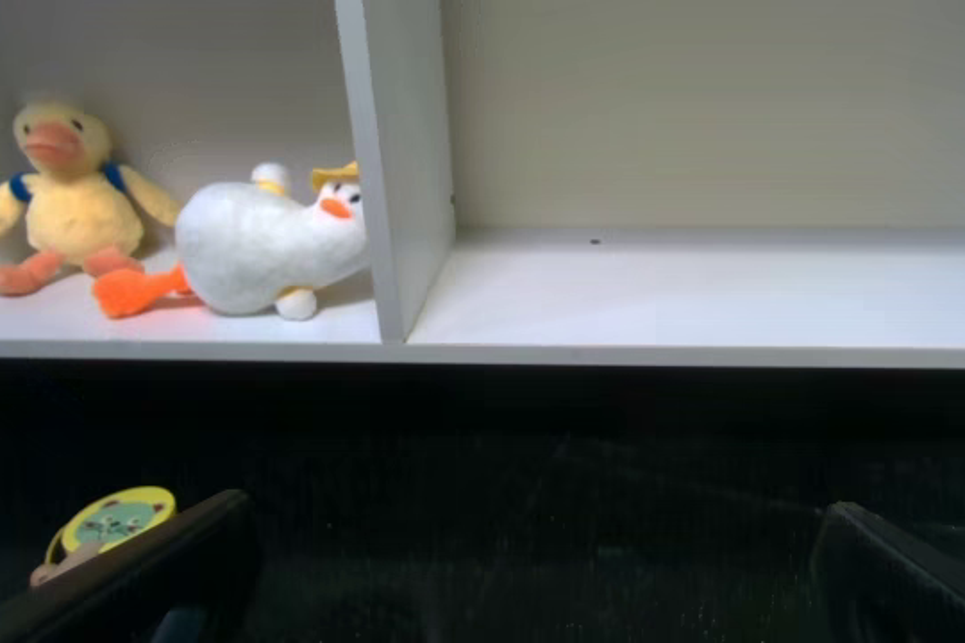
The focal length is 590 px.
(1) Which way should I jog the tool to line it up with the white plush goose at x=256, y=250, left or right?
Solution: left
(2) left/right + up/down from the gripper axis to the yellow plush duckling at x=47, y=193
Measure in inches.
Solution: left by 13.1 inches, down by 1.2 inches
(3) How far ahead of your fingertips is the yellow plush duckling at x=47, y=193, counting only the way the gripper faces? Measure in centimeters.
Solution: about 30.2 centimeters
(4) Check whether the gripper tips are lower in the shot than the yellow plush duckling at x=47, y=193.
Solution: yes
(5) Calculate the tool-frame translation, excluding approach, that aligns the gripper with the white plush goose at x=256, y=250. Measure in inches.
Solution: left by 6.4 inches, down by 1.7 inches
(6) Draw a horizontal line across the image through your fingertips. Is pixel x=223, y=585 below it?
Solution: yes
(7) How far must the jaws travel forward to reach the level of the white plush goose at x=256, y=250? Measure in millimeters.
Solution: about 233 millimeters
